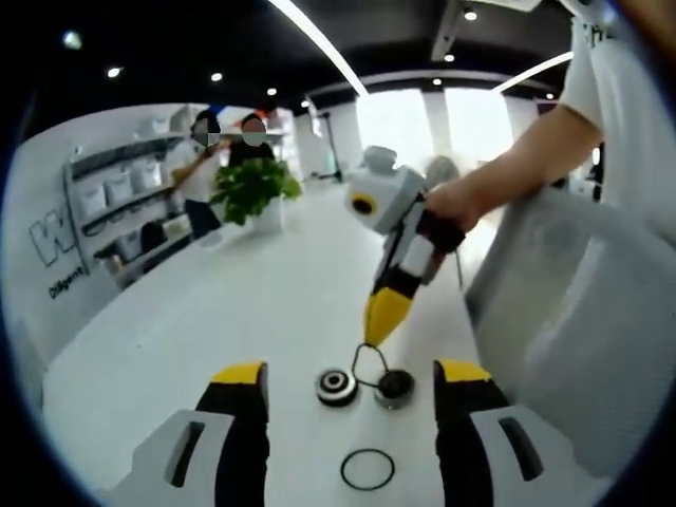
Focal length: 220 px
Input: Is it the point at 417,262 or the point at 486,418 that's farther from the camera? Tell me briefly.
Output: The point at 417,262 is the more distant one.
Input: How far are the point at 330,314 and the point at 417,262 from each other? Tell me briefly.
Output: Around 19.6 cm, point to point.
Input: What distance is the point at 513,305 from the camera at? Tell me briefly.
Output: Around 21.8 cm.
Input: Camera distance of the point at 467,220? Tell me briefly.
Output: The camera is 22.4 cm from the point at 467,220.
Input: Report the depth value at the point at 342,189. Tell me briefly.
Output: Estimated at 156.4 cm.
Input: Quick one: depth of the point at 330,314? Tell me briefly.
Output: I'd say 33.5 cm.
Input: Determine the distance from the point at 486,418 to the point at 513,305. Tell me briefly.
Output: Estimated: 23.3 cm.
